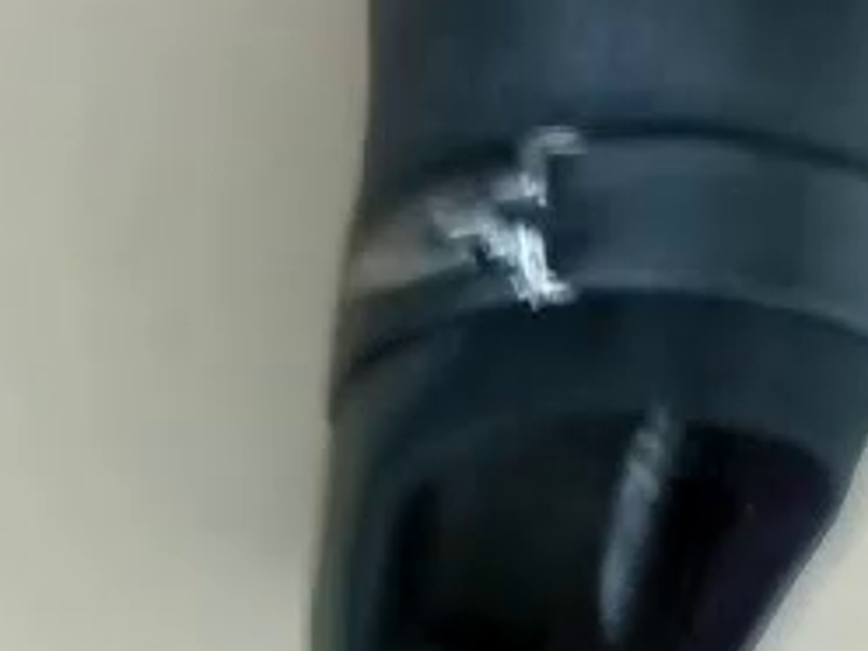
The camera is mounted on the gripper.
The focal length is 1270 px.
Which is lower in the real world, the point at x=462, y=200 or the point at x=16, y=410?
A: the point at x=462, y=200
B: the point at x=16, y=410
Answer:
B: the point at x=16, y=410
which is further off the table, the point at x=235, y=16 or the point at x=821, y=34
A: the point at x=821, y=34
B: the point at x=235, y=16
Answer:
A: the point at x=821, y=34
